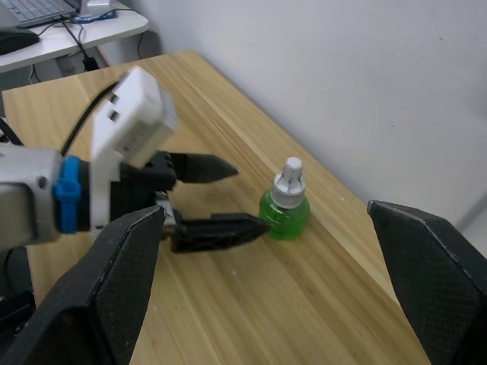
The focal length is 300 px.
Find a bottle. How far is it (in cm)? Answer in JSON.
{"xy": [284, 204], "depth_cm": 24.3}
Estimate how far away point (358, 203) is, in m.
0.29
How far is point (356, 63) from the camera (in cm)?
27.1
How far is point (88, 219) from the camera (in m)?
0.18
